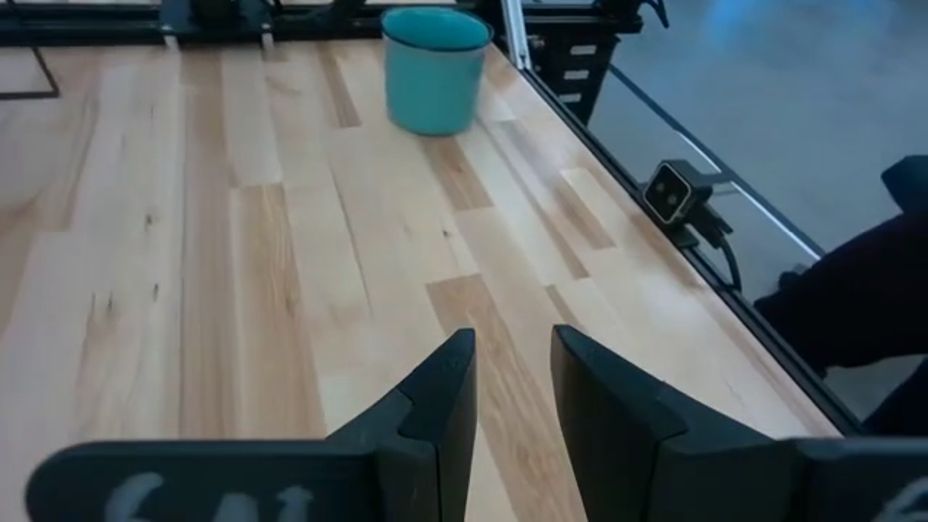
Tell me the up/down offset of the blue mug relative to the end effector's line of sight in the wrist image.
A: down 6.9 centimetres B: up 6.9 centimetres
B
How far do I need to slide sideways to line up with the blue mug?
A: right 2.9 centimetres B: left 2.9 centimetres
B
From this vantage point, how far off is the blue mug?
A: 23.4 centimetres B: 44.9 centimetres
B
